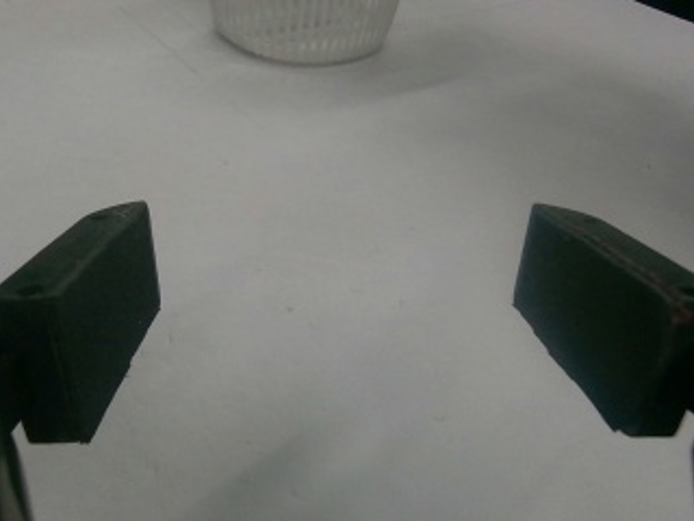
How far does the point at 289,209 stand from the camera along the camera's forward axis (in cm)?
20.7

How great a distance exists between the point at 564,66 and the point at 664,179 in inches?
5.55

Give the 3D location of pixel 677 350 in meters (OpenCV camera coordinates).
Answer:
(0.049, 0.013, 0.073)

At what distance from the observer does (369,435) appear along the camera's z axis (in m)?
0.14

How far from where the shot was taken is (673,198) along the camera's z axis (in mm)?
274

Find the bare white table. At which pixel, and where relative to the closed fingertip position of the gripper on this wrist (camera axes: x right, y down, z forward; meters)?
(322,270), offset (-0.007, 0.008, 0.078)

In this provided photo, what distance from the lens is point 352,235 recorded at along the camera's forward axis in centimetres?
20.3

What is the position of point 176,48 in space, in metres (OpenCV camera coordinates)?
(-0.108, -0.134, 0.290)

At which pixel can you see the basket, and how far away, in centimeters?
(304, 29), 28.1 centimeters

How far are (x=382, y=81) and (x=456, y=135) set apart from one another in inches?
2.64

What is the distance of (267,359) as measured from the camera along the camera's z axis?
154mm

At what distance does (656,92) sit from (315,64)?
10.54 inches

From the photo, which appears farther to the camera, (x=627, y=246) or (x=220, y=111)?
(x=220, y=111)

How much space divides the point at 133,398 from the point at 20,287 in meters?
0.08

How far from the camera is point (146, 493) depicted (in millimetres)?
120

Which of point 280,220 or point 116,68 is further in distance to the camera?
point 116,68

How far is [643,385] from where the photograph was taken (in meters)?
0.08

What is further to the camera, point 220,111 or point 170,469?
point 220,111

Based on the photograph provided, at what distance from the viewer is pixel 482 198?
23.9cm
